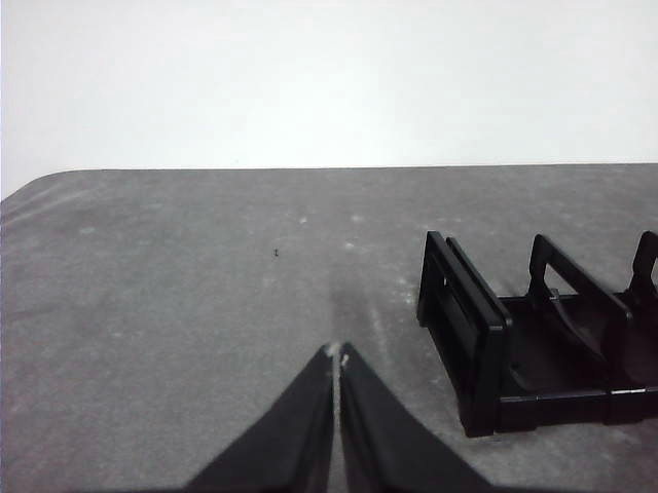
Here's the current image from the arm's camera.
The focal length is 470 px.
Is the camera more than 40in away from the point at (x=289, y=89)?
No
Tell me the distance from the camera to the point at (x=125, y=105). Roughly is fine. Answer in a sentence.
It's about 26in away.
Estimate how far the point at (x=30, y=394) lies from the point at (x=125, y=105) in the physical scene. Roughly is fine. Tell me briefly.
19in
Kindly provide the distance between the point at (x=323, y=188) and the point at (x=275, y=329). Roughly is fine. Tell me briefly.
Roughly 13in.
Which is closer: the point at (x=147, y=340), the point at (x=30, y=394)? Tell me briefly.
The point at (x=30, y=394), it seems.
